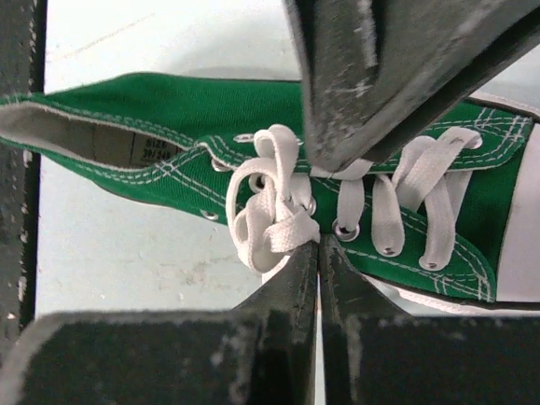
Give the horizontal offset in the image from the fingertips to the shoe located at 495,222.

Right by 6.5 centimeters.

